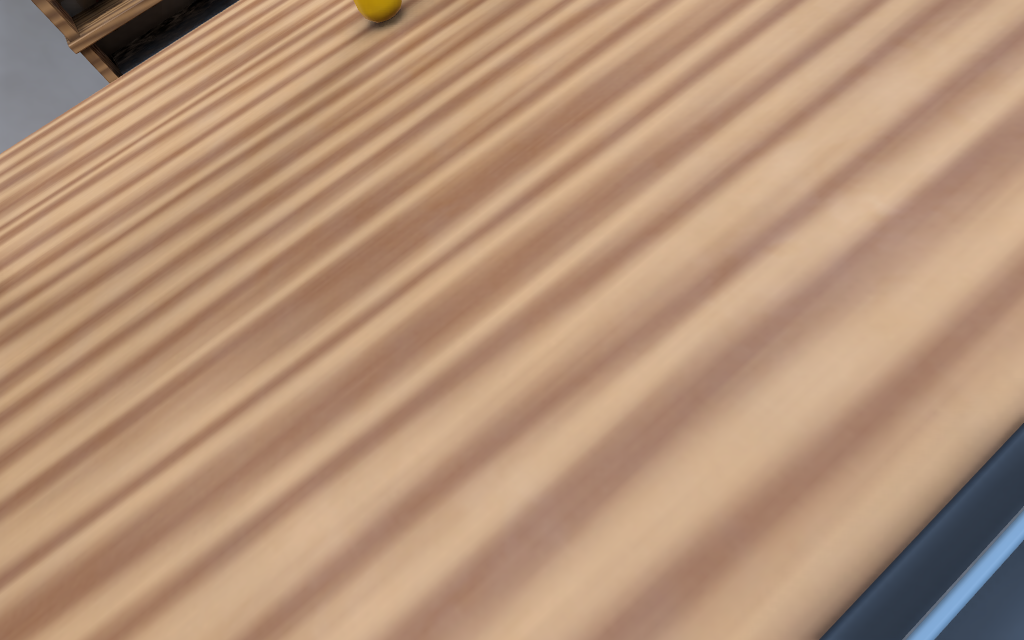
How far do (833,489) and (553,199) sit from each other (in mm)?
243

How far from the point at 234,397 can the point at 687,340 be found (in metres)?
0.29

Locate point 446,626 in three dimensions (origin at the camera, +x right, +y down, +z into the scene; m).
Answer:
(-0.029, 0.135, 0.256)

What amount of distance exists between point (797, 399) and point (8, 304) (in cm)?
68.0

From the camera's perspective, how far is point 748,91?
399 millimetres

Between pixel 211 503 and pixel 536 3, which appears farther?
pixel 536 3

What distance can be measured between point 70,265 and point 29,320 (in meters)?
0.07

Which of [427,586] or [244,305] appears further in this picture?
[244,305]

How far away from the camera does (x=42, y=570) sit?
34.9 cm

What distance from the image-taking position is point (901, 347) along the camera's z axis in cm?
26.5

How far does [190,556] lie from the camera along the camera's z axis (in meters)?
0.32

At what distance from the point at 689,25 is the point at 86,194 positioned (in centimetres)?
65.1

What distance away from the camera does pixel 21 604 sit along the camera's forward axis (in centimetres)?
33.9

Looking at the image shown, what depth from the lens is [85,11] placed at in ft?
6.76

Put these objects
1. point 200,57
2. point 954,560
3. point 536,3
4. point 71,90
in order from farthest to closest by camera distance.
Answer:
point 71,90, point 200,57, point 536,3, point 954,560

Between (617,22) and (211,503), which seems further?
(617,22)

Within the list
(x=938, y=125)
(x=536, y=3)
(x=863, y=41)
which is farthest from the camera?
(x=536, y=3)

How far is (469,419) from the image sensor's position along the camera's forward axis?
0.32 m

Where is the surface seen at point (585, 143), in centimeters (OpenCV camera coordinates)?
(5.3, -12.8, 42.2)

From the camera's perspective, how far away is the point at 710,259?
0.33 m

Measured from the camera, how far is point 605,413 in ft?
0.96

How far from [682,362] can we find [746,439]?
0.164ft

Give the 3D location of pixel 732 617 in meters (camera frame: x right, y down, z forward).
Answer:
(0.085, 0.115, 0.225)
